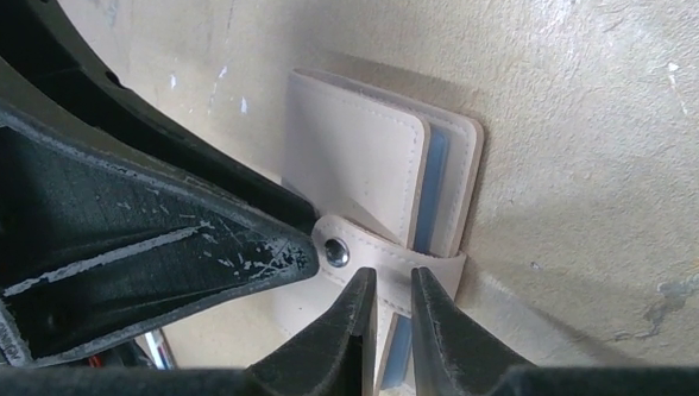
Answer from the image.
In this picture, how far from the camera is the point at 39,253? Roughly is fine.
That's 0.14 metres.
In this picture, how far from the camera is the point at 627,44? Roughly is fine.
About 0.11 metres from the camera.
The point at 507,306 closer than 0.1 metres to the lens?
No
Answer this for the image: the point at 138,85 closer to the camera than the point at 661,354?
No
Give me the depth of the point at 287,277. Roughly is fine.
Maybe 0.16 metres.
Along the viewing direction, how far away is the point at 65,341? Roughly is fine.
That's 0.14 metres.
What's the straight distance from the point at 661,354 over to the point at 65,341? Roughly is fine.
Approximately 0.15 metres.
